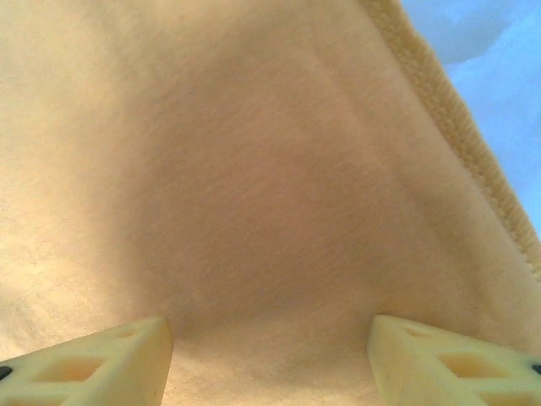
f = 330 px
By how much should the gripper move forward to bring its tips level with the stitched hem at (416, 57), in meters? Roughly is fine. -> 0.02 m
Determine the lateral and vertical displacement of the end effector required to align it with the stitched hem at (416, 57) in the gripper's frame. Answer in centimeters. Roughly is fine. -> Right by 3 cm, up by 7 cm
